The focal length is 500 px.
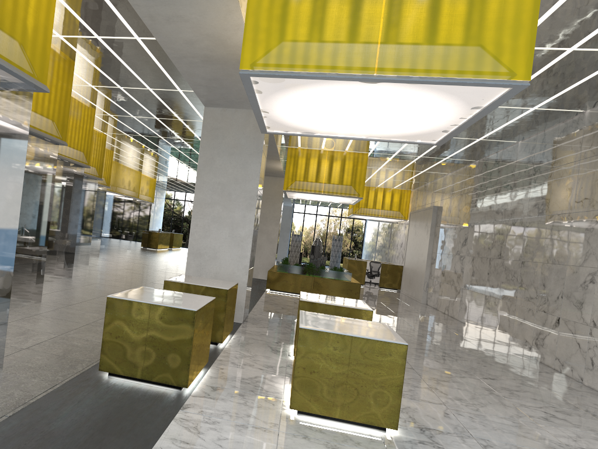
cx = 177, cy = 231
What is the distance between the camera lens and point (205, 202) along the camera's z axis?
1279cm

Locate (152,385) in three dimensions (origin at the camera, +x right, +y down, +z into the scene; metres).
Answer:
(-0.36, 2.12, 6.88)

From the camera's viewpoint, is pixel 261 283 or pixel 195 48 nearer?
pixel 195 48

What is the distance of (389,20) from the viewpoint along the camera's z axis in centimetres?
555

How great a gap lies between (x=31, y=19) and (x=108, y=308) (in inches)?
154

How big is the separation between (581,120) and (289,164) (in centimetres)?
982

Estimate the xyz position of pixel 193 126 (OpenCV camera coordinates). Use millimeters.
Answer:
(586, -3842, 18167)

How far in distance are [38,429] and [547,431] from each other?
22.6ft

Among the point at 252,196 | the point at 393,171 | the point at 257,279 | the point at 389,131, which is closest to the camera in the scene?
the point at 389,131

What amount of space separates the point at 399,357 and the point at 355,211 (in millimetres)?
25081

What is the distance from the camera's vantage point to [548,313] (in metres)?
11.9

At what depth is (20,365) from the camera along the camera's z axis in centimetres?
708

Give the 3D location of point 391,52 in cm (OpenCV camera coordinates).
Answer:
(238, -199, 554)

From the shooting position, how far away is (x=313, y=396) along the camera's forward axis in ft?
20.5

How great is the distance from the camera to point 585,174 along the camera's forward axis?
1104cm

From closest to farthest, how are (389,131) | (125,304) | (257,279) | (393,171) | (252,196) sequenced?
(125,304) < (389,131) < (252,196) < (393,171) < (257,279)

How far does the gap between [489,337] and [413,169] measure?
905 cm

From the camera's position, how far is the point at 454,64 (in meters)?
5.38

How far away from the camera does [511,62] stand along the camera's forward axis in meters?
5.25

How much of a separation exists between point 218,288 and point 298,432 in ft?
13.1

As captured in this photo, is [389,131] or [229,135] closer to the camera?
[389,131]

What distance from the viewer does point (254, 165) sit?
12508mm

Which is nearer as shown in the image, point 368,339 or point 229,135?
point 368,339
